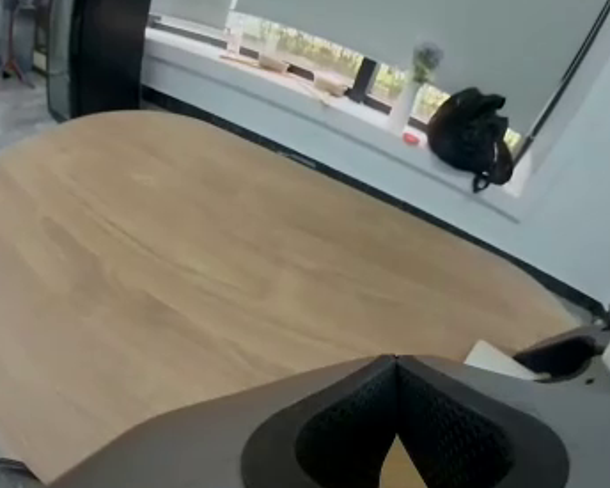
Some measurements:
Question: Could you tell me how far apart the surface at 337,54 and the surface at 382,283 really are? Report lengths in m. A rough figure will do. Tell me briefly.
Answer: approx 1.32 m

Question: Find the depth of the surface at 506,119. Report lengths in m. A rough figure will do. Tell me briefly.
Answer: 0.78 m, roughly.

Question: how far away is the surface at 382,283 from the camera in this shot
Report lengths in m. A rough figure will do. Tell me briefly.
Answer: Depth: 0.31 m.

Question: Please tell me whether the surface at 270,64 or the surface at 178,348 is farther from the camera. Tell me briefly.
Answer: The surface at 270,64.

Question: The surface at 199,57 is how far from the camera? Report lengths in m. A rough figure will do. Tell me briefly.
Answer: About 1.21 m.

Question: If you stretched a string from the surface at 506,119 straight to the surface at 199,57, how long would it be? Report lengths in m. A rough figure will do. Tell me briefly.
Answer: Straight line: 1.48 m.

Question: Distance of the surface at 270,64 relative to the surface at 178,348? Report lengths in m. A rough figure will do. Tell me briefly.
Answer: Around 1.45 m, point to point.

